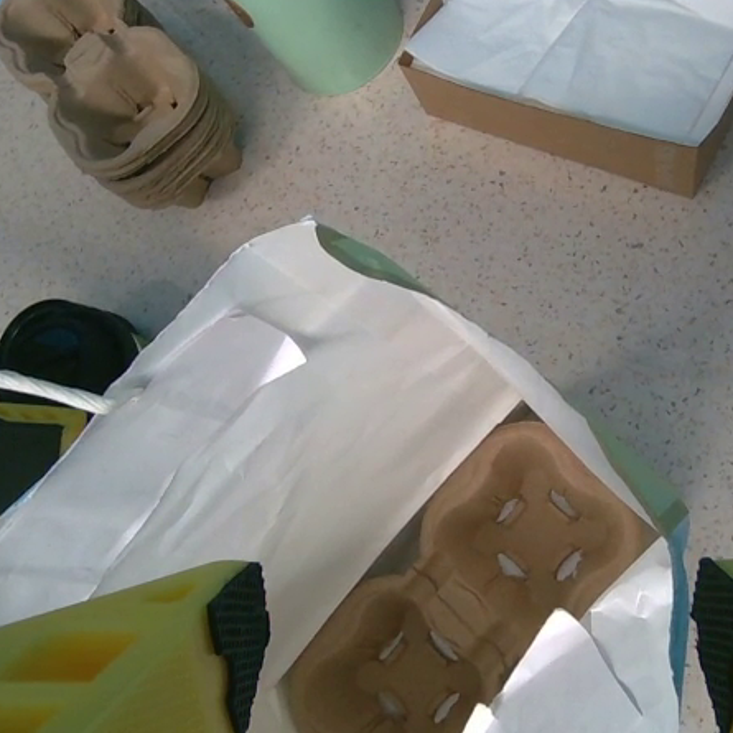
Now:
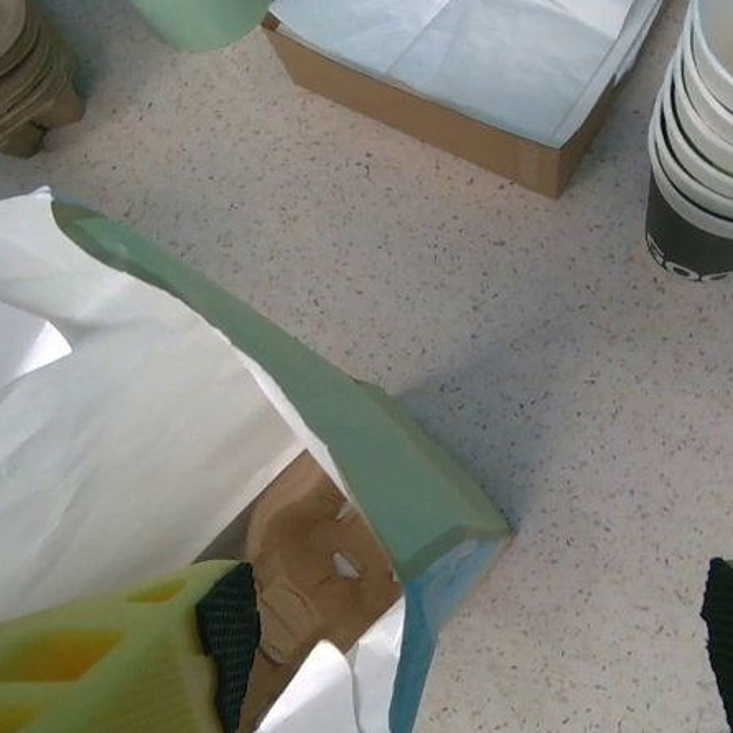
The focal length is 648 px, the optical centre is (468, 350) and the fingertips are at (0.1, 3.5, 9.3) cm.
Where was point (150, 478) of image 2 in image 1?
[345, 480]
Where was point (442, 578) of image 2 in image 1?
[680, 540]
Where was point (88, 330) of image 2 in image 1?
[315, 342]
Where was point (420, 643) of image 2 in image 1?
[685, 593]
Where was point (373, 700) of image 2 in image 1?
[625, 657]
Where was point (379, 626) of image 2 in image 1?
[612, 594]
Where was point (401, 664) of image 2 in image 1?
[671, 608]
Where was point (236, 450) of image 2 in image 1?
[413, 454]
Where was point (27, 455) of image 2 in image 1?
[258, 458]
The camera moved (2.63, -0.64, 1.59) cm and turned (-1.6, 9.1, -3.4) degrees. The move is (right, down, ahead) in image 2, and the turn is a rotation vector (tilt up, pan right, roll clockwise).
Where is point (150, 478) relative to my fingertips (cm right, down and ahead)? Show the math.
Same point in image 1: (345, 480)
Lens distortion: small
With the camera's turn undone = (345, 480) rotated by (1.6, -9.1, 3.4) degrees = (228, 456)
Disparity in x = 228 - 150 = 78 px
Pixels from centre = 228 - 468 = -240 px
Depth = (focal length * move right - pixels from centre * move ahead) / disparity = (648 * 2.63 - (-240) * 1.59) / 78 = (1704.24 - (-381.6)) / 78 = 2085.84 / 78 = 26.7 cm
Right of the camera = (x - centre x) * depth / focal length = (150 - 468) * 26.7 / 648 = -13.1 cm
Down from the camera = (y - centre y) * depth / focal length = (478 - 350) * 26.7 / 648 = 5.3 cm
From the fingertips = (right, down, depth) - fingertips = (-13.1, 5.3, 26.7) - (0.1, 3.5, 9.3) = (-13.2, 1.8, 17.4) cm
Between the fingers? no
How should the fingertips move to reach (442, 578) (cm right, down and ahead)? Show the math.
Same point in image 1: (680, 540)
Lens distortion: small
With the camera's turn undone = (680, 540) rotated by (1.6, -9.1, 3.4) degrees = (559, 523)
Disparity in x = 559 - 442 = 117 px
Pixels from centre = 559 - 468 = 91 px
Depth = (focal length * move right - pixels from centre * move ahead) / disparity = (648 * 2.63 - 91 * 1.59) / 117 = (1704.24 - 144.69) / 117 = 1559.55 / 117 = 13.3 cm
Right of the camera = (x - centre x) * depth / focal length = (442 - 468) * 13.3 / 648 = -0.5 cm
Down from the camera = (y - centre y) * depth / focal length = (578 - 350) * 13.3 / 648 = 4.7 cm
From the fingertips = (right, down, depth) - fingertips = (-0.5, 4.7, 13.3) - (0.1, 3.5, 9.3) = (-0.6, 1.2, 4.0) cm
Between the fingers? no
